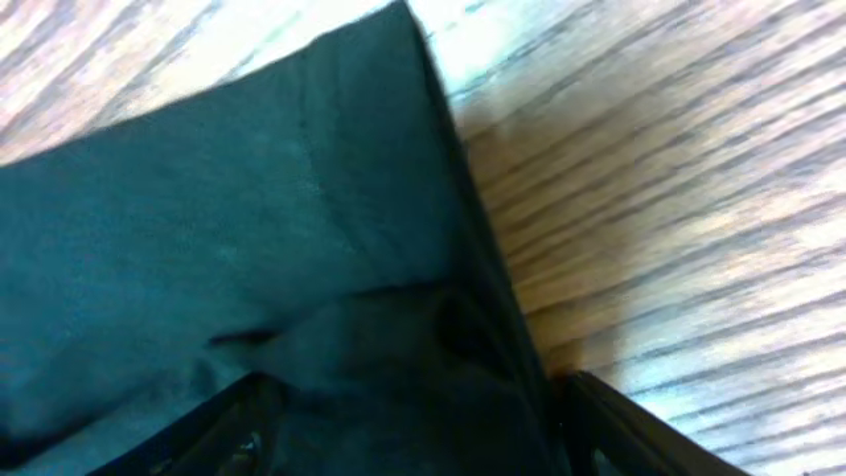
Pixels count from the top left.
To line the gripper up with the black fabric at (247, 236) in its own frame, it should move 3.7 centimeters to the left and 3.3 centimeters up.
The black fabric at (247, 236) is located 5.1 centimeters from the end effector's fingertips.
